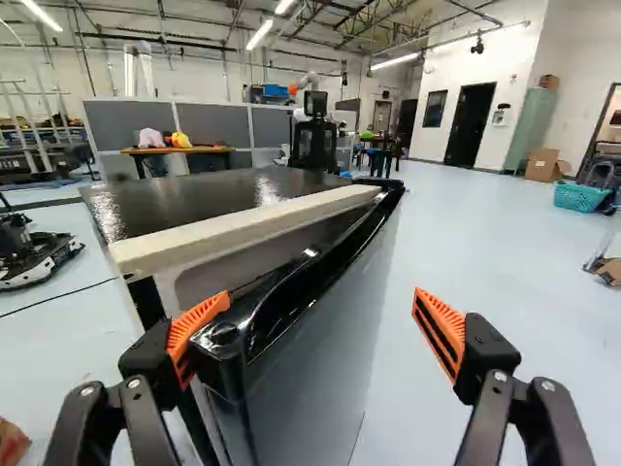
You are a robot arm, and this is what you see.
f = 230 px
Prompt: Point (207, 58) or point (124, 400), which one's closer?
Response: point (124, 400)

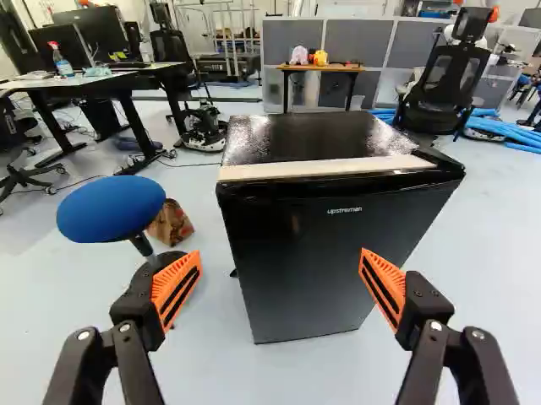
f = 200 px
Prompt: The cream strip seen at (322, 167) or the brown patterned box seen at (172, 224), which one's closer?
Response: the cream strip

